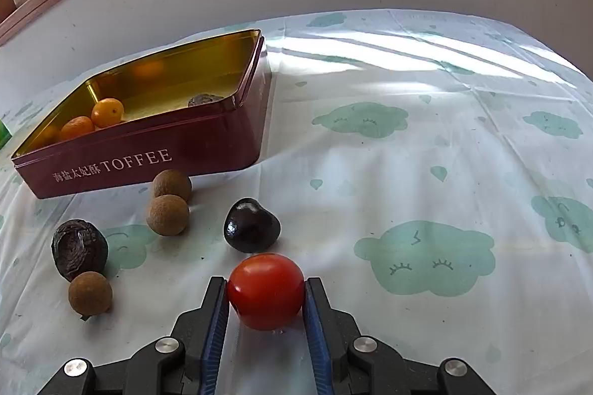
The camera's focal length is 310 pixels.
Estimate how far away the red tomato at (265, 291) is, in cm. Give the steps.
Physical size: about 2.9 cm
Opposite edges: (264, 329), (267, 253)
Size in pixels = sqrt((267 - 264)^2 + (329 - 253)^2) = 76 px
Depth = focal length * physical size / size in pixels = 310 * 2.9 / 76 = 11.8 cm
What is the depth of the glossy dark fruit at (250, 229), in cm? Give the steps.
Physical size: about 2.7 cm
Opposite edges: (228, 211), (271, 246)
Size in pixels = sqrt((271 - 228)^2 + (246 - 211)^2) = 55 px
Depth = focal length * physical size / size in pixels = 310 * 2.7 / 55 = 15.2 cm
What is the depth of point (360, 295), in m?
0.126
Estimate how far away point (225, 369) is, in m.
0.115
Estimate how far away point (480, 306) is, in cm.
10.7
